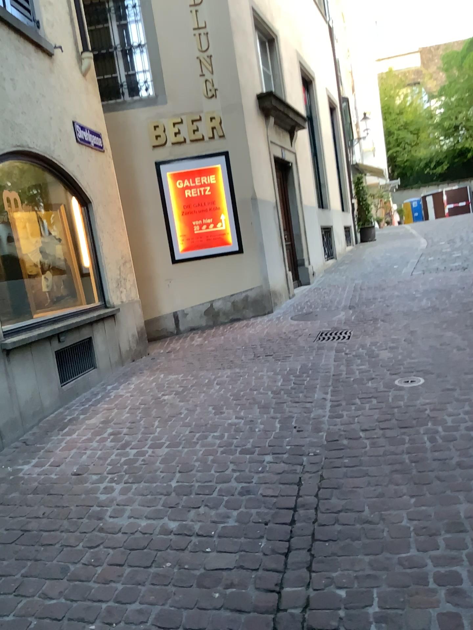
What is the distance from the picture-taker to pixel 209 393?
4.24 meters

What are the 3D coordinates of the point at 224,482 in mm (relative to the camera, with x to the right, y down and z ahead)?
(-58, 902, 2727)

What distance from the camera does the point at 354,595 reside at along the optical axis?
1.83 meters

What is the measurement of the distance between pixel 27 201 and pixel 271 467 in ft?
9.80

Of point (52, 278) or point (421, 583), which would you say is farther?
point (52, 278)

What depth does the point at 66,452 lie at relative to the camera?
3.32 m

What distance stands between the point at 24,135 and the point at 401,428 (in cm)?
365

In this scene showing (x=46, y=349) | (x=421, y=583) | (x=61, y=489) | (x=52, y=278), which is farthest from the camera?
(x=52, y=278)

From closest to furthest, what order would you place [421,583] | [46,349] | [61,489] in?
[421,583]
[61,489]
[46,349]

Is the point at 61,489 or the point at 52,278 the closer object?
the point at 61,489

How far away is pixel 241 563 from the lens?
2.08 m

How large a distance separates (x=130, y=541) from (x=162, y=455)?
0.85 m

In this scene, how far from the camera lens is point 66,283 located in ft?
15.8

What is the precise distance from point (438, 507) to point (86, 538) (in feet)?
5.08

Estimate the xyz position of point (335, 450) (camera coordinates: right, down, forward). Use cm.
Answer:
(56, 80, 295)

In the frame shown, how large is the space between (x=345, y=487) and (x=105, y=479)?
1.29 metres

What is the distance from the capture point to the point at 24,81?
436 centimetres

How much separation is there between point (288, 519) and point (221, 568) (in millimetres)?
410

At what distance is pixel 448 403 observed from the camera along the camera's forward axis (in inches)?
130

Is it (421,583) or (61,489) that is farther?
(61,489)

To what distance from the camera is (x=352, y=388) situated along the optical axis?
394 centimetres

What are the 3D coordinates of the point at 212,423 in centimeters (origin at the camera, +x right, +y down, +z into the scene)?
(-16, 78, 358)

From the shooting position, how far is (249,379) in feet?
14.9
